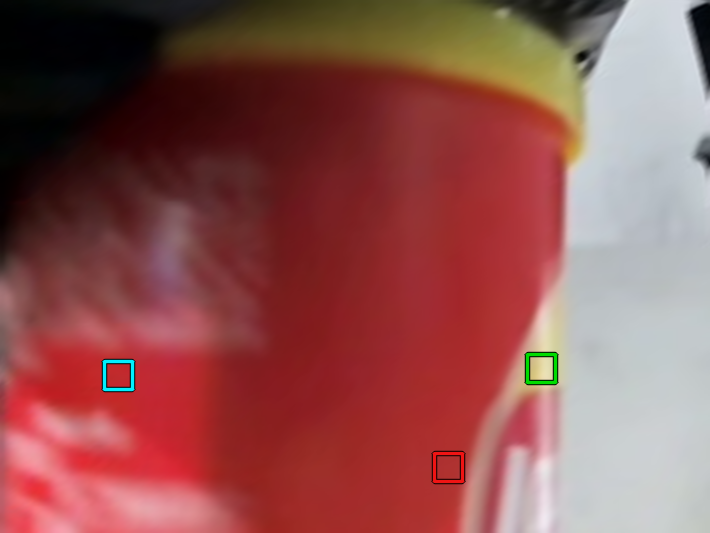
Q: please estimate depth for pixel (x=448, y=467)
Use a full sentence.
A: Pixel (x=448, y=467) sits 62 millimetres from the camera.
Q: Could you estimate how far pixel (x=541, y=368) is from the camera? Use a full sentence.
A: The z-distance from the camera to pixel (x=541, y=368) is 70 millimetres.
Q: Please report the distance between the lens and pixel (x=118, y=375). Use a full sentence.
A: From the lens, pixel (x=118, y=375) is about 61 millimetres away.
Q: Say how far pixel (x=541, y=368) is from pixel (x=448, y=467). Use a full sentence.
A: The 3D distance between pixel (x=541, y=368) and pixel (x=448, y=467) comes to 17 millimetres.
